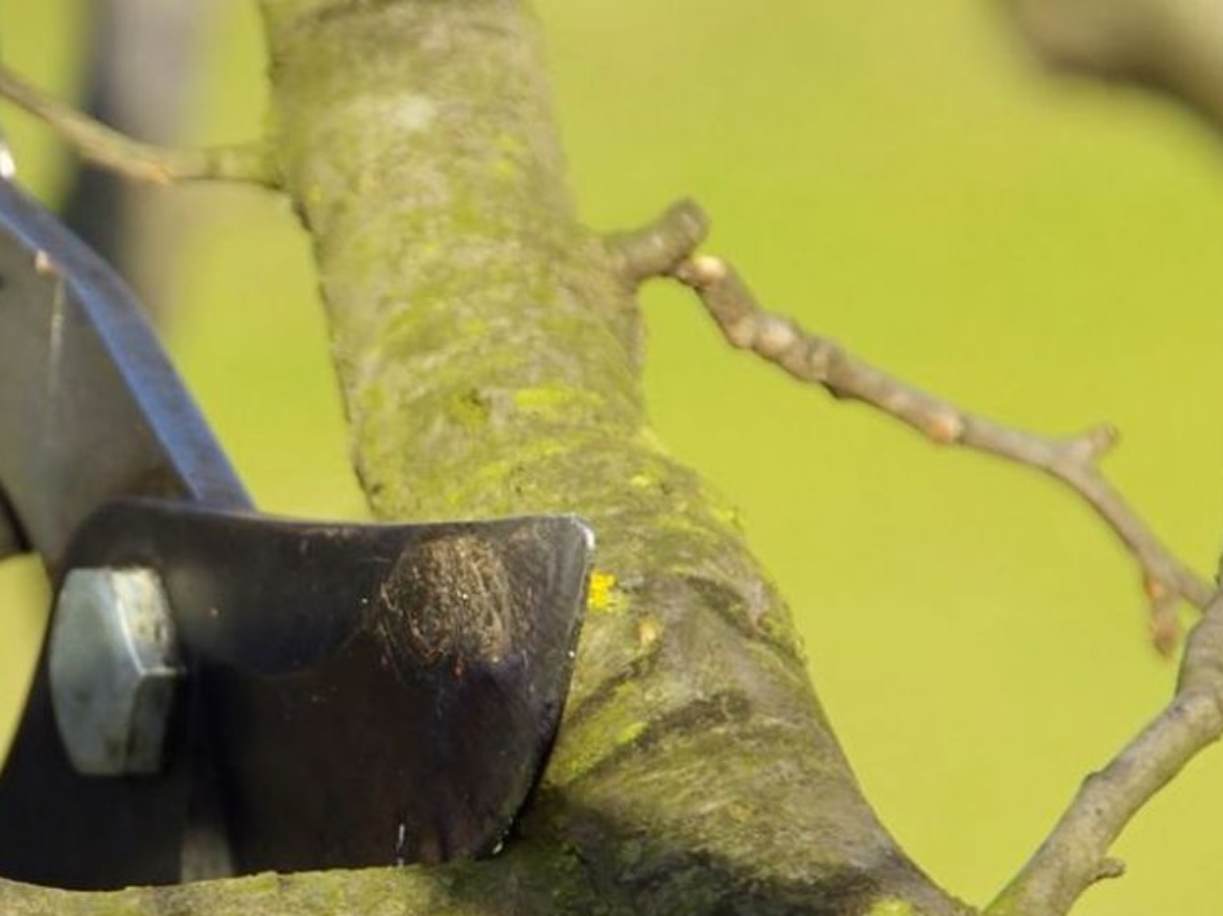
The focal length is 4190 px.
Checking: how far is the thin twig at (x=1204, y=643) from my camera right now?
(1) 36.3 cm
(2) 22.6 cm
1
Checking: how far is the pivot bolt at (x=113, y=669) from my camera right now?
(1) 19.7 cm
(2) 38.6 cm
2
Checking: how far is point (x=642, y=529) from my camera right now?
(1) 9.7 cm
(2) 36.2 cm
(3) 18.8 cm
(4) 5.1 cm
2
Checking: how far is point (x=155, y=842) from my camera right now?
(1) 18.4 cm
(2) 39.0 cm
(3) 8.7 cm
2
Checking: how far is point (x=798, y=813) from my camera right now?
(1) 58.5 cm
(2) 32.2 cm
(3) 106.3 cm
2
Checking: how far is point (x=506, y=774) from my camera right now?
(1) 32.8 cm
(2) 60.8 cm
1
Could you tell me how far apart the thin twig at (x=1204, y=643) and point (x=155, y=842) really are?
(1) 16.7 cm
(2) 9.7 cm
2
